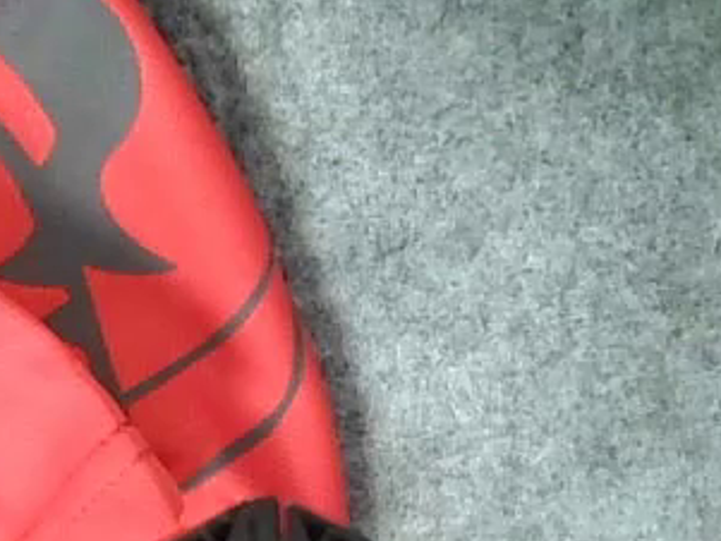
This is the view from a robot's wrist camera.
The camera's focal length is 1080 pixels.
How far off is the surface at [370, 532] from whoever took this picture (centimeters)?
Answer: 24 cm
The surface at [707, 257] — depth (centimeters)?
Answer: 23 cm
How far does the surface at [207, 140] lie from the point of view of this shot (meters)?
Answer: 0.20 m
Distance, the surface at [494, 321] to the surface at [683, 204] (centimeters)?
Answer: 5 cm
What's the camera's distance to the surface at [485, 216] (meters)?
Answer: 0.22 m
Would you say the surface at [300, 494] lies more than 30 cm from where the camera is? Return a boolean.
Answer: False
